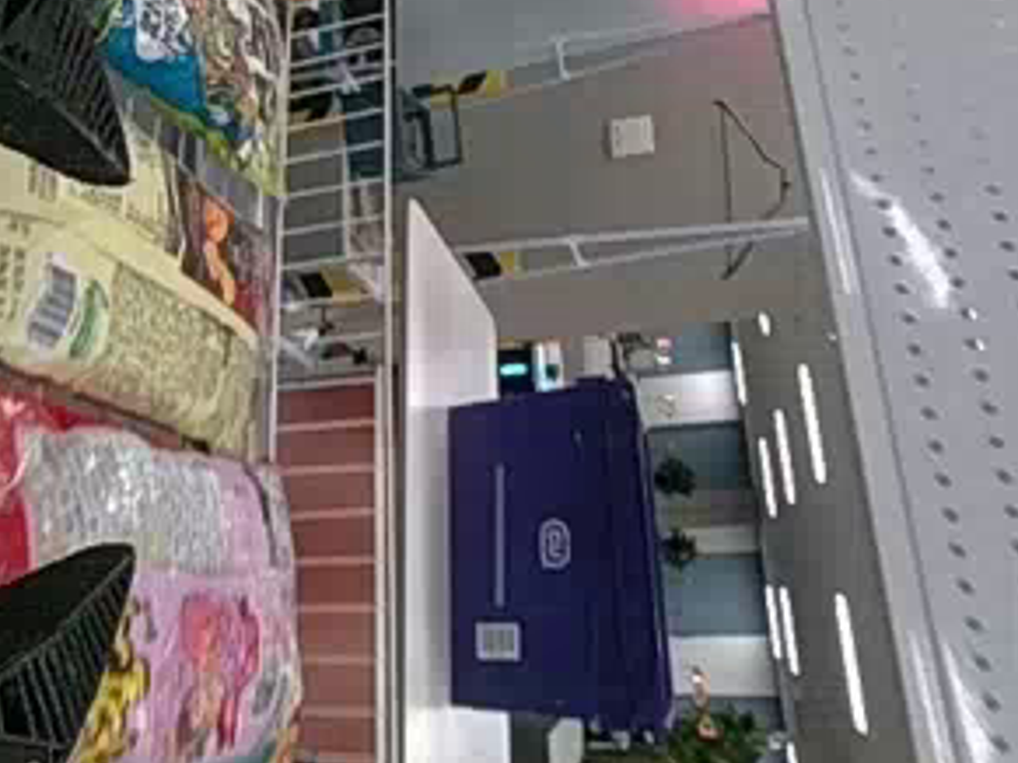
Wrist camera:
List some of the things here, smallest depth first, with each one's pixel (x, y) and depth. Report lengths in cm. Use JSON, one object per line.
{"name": "dark blue storage box", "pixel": [554, 554], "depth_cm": 119.5}
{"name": "green potted plant", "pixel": [673, 474], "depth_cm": 1280.0}

